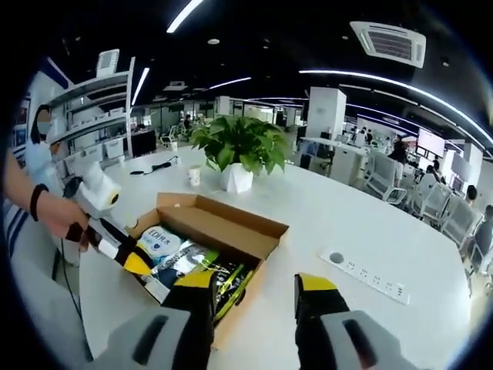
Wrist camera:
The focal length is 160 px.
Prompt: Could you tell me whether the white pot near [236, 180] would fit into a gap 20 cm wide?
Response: yes

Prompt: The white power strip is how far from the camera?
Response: 28.5 cm

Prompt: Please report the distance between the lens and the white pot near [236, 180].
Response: 61.2 cm

